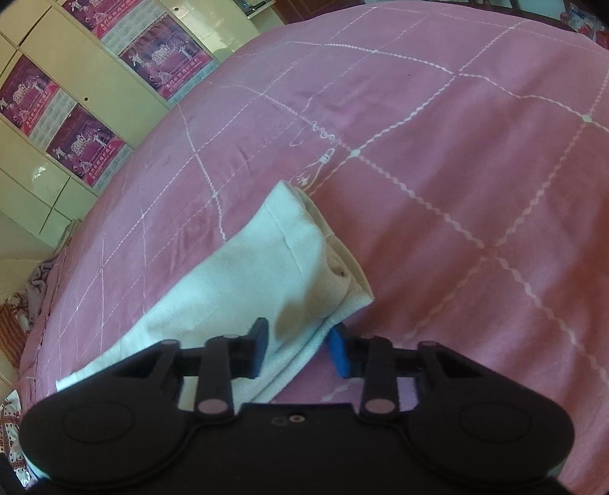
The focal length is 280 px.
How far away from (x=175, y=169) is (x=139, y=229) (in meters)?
0.123

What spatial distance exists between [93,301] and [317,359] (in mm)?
512

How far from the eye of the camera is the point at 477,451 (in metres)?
0.037

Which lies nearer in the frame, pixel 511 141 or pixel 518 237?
pixel 518 237

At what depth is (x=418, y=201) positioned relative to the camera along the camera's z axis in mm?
162

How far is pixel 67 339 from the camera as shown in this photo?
1.558ft

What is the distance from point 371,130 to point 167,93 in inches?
66.05

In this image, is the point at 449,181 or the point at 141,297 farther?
the point at 141,297

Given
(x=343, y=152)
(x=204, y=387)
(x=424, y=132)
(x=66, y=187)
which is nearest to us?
(x=204, y=387)

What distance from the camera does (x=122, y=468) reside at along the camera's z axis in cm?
3.2

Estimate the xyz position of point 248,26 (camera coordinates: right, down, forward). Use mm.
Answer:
(-314, -1430, 1287)

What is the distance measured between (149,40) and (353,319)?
1.839 metres

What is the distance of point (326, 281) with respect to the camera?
132mm

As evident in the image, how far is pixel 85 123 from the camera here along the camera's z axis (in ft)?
3.956

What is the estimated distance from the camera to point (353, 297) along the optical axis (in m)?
0.128

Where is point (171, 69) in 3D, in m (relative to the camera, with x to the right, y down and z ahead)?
(-0.758, -1.125, 1.276)

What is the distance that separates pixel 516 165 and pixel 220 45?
181.1cm

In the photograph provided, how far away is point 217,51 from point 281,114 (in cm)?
153.3

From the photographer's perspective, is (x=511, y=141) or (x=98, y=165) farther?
(x=98, y=165)

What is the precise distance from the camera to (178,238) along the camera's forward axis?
0.332 metres

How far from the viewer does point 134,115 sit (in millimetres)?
1345

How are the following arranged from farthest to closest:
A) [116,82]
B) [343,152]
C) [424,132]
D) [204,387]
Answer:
[116,82], [343,152], [424,132], [204,387]

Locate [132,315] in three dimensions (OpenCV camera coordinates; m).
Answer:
(-0.218, 0.074, 0.320)
